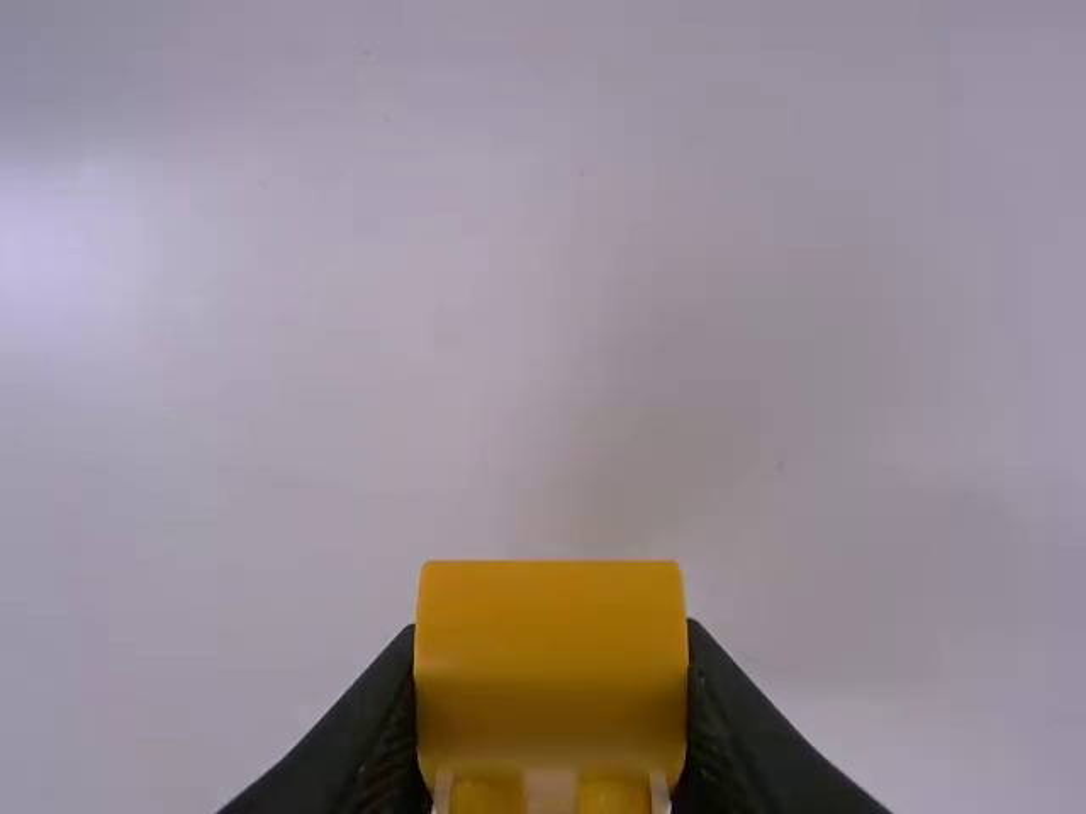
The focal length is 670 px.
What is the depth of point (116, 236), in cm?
16.3
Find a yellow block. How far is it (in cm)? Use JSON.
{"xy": [552, 662], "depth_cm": 8.1}
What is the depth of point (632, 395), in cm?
15.4
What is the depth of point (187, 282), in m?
0.16
